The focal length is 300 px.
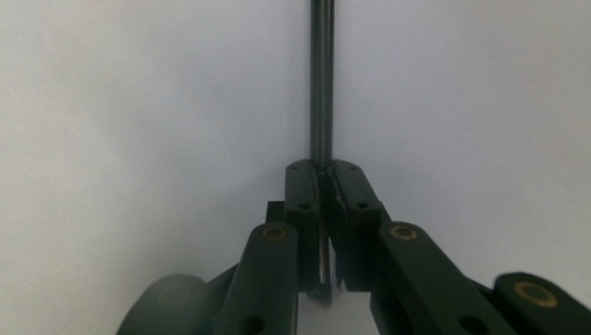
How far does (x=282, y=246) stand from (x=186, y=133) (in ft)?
0.200

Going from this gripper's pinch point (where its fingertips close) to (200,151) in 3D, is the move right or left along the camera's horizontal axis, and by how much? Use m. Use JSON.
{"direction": "left", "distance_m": 0.042}

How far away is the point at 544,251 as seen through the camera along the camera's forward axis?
0.363 feet

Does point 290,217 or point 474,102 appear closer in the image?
point 290,217

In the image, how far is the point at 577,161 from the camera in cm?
10.6

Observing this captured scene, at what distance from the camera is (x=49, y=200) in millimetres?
108

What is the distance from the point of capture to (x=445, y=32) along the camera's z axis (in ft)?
0.324

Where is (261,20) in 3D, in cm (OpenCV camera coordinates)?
(-1.1, -4.8, 9.8)

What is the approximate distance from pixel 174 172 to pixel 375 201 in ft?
0.230

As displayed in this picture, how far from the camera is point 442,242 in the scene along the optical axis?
0.110m

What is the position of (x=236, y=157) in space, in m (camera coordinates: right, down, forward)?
(-0.020, -0.003, 0.105)

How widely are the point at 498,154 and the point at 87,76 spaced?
0.143 metres

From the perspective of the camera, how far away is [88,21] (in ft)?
0.321

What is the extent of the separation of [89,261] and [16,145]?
0.048 meters

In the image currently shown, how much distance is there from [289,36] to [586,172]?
0.114 meters

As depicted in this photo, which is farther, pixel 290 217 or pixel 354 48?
pixel 354 48

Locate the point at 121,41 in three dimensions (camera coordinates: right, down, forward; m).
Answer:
(-0.057, -0.041, 0.099)

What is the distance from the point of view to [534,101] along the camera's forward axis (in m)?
0.102

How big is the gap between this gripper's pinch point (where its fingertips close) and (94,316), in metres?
0.099

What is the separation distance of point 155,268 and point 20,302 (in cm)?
5.4

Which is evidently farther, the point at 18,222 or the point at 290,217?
the point at 18,222

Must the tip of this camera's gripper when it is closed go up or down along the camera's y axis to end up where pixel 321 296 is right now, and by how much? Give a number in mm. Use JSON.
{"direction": "down", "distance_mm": 38}

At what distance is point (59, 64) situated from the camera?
0.328 ft

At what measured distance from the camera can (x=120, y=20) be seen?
98 millimetres

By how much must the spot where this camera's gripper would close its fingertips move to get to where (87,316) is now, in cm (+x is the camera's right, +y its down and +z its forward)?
(-8.8, 5.0, 0.2)
